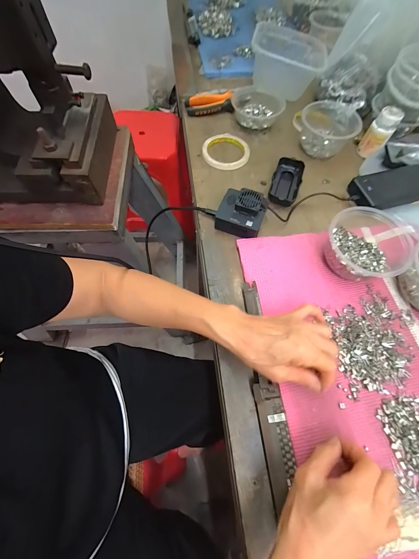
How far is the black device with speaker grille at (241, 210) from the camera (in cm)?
41.6
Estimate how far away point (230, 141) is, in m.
0.500
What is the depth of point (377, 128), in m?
0.463
